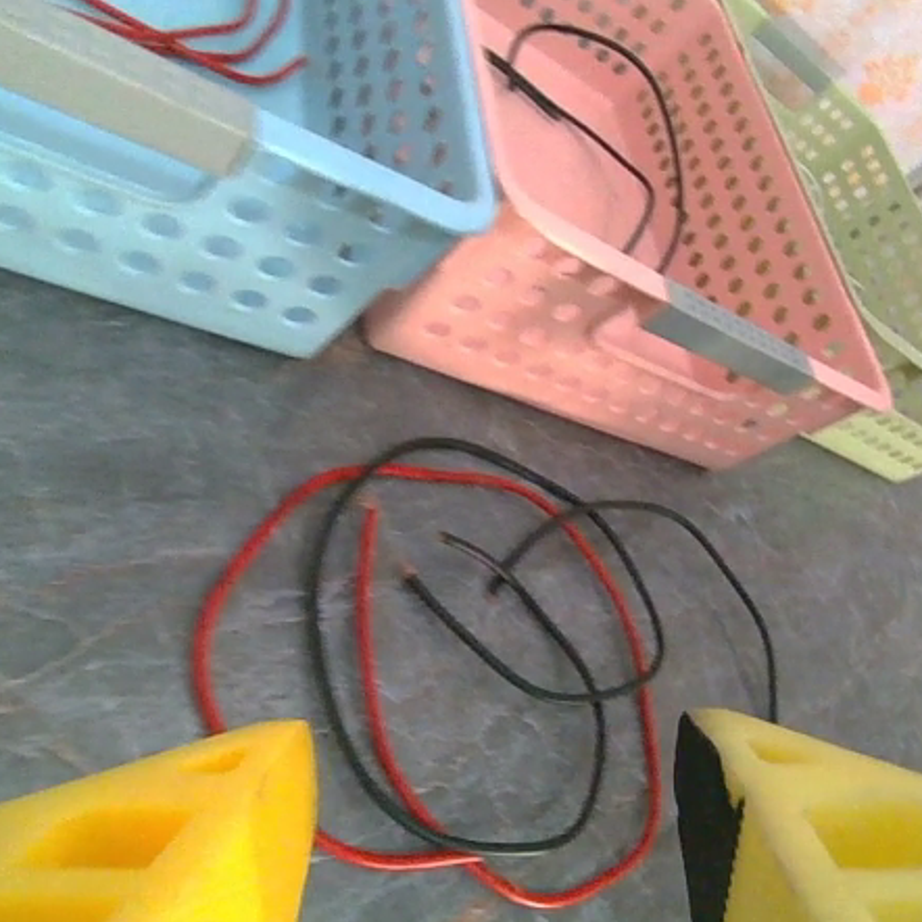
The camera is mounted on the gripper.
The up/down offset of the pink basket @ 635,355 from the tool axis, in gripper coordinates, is 2 centimeters down.
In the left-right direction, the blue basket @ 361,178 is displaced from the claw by 3 centimeters to the left.
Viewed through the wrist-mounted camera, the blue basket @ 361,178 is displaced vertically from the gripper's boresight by 5 centimeters up.
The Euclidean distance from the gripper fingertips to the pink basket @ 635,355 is 21 centimeters.
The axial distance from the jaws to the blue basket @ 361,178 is 11 centimeters.
